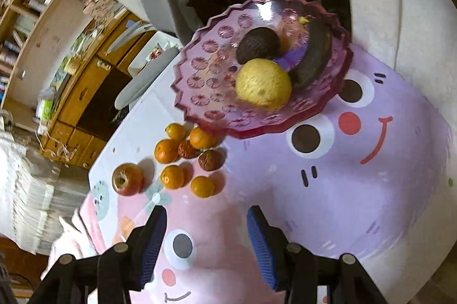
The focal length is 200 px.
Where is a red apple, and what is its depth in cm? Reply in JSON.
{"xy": [127, 179], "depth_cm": 34.2}
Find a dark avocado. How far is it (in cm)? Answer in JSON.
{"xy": [258, 45], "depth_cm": 25.5}
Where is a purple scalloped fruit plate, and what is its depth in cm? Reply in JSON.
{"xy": [199, 99], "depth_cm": 29.2}
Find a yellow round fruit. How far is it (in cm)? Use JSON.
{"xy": [262, 84], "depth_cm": 19.3}
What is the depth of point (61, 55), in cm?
107.1
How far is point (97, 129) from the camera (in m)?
1.31
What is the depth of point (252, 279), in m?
0.22
